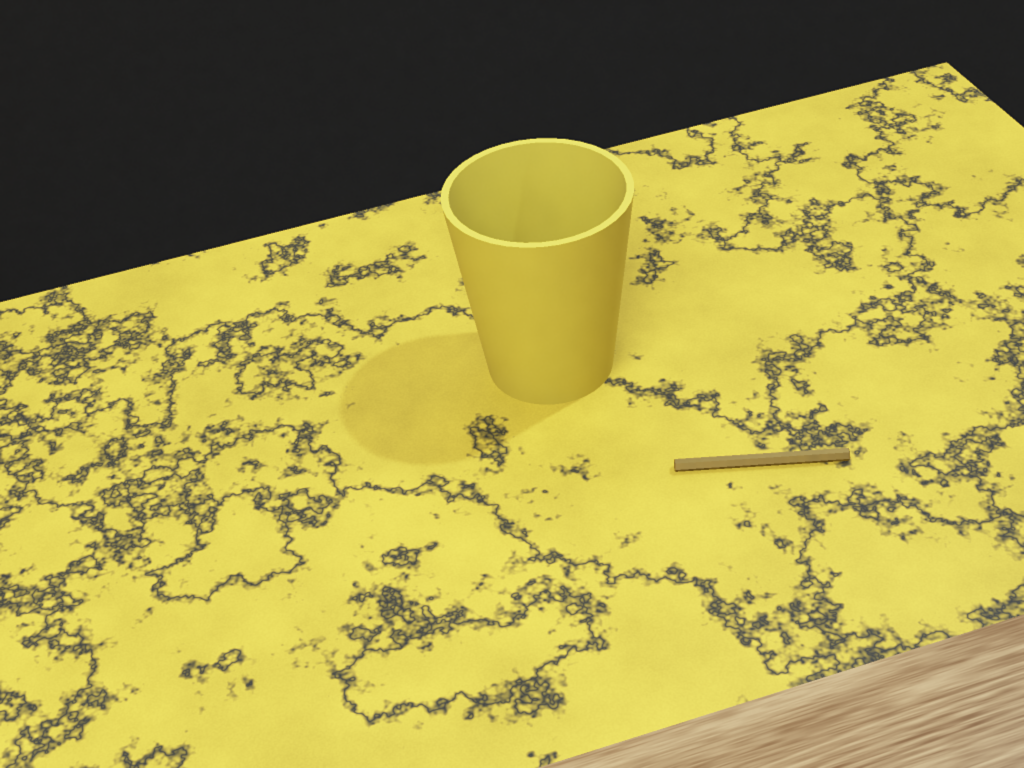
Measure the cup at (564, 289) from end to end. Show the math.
Real span: about 10.6 cm
Opposite edges: (522, 140), (594, 390)
Span in the image = sqrt((594 - 522)^2 + (390 - 140)^2) = 260 px
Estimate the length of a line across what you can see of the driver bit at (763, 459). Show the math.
Real span: about 6.8 cm
Opposite edges: (674, 465), (849, 454)
Span in the image = sqrt((849 - 674)^2 + (465 - 454)^2) = 175 px
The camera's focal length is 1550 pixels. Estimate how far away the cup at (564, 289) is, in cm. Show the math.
Distance from the camera = focal length * real span / span in the image = 1550 * 10.6 / 260 = 63.2 cm
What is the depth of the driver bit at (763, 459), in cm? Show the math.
Distance from the camera = focal length * real span / span in the image = 1550 * 6.8 / 175 = 60.2 cm
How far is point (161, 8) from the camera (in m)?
3.008
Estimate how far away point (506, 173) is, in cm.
63.4
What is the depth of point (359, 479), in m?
0.615
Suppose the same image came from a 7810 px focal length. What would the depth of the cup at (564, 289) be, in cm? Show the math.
Distance from the camera = focal length * real span / span in the image = 7810 * 10.6 / 260 = 318.4 cm
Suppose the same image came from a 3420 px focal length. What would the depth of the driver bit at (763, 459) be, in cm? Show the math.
Distance from the camera = focal length * real span / span in the image = 3420 * 6.8 / 175 = 132.9 cm
